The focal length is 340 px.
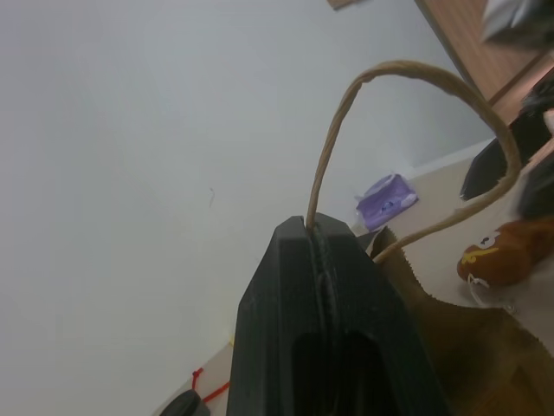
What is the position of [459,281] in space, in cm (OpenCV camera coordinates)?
(19.3, 8.0, 35.6)

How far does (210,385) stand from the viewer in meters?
0.528

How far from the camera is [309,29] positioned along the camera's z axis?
0.878 m

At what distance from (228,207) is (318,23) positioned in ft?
1.824

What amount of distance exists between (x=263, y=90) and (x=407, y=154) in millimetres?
423

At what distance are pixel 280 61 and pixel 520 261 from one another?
69.9cm

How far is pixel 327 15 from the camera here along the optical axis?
90.9 cm

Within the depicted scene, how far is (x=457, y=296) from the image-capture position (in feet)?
1.103

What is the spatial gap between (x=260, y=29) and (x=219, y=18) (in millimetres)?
99

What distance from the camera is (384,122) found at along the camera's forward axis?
0.915 meters

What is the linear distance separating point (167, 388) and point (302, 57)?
788mm

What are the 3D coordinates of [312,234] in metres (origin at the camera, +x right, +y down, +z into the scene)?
(0.008, 0.007, 0.079)

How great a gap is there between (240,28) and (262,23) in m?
0.060

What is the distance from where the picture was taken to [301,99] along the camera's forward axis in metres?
0.834

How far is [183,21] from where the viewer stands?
0.783 meters

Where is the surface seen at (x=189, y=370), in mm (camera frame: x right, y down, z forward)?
(-159, 300, 611)

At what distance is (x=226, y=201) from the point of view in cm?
71.7

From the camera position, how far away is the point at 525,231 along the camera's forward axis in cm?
31.0
